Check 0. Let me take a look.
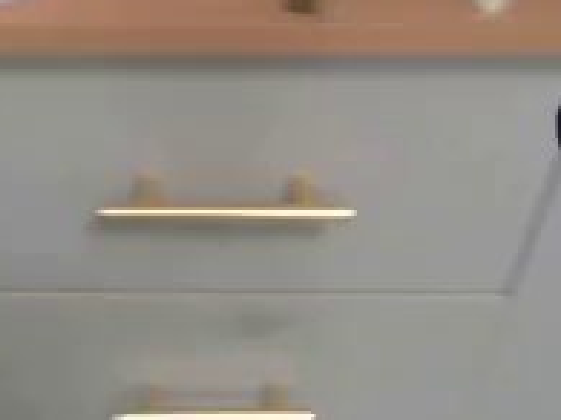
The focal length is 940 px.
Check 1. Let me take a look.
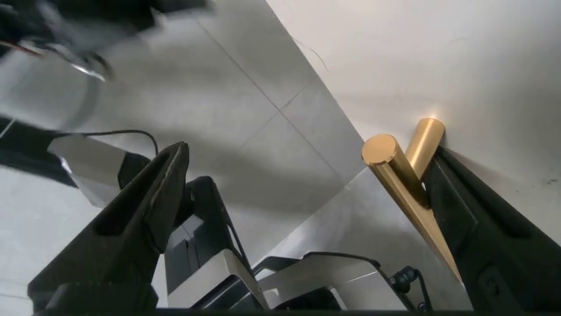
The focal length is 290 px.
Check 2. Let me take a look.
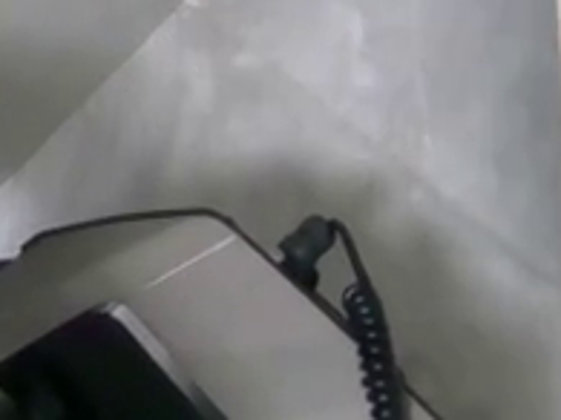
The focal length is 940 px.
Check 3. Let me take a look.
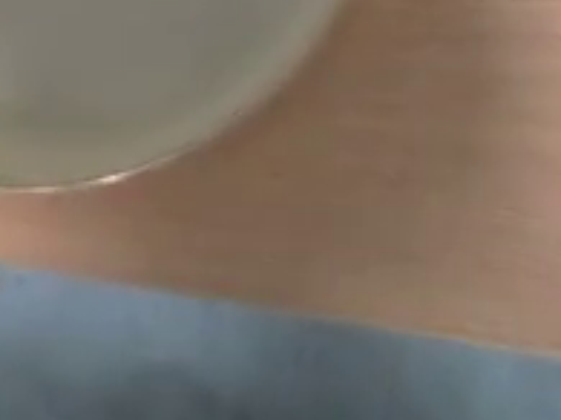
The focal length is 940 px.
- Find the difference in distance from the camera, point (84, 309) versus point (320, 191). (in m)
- 0.815 m.
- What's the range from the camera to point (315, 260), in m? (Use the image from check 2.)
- 0.869 m.
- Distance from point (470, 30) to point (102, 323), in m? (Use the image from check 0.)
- 0.316 m.
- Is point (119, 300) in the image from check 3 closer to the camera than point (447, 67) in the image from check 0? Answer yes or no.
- No.
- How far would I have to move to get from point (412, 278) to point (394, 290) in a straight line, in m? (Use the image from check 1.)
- 0.061 m.
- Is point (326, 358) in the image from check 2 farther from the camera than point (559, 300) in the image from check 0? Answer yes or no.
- Yes.
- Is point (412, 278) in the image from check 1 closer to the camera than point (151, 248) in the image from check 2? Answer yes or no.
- Yes.
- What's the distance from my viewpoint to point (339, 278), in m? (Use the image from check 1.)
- 0.725 m.
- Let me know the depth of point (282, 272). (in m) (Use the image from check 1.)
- 0.784 m.
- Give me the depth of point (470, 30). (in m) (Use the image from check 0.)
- 0.459 m.
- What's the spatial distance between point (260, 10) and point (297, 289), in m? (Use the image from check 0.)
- 0.220 m.
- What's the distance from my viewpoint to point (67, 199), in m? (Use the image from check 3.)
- 0.238 m.
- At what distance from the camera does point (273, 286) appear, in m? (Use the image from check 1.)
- 0.757 m.
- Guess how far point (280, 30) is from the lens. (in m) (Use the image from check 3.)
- 0.237 m.
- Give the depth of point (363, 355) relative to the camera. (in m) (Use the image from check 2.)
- 0.807 m.
